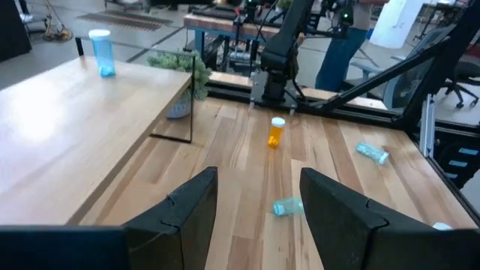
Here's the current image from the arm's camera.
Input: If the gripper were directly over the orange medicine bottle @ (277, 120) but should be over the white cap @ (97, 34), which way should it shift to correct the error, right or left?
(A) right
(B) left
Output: B
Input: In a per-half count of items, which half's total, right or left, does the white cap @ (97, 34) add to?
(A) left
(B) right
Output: A
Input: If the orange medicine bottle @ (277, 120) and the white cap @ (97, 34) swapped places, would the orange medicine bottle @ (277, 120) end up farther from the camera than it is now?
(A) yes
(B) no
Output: B
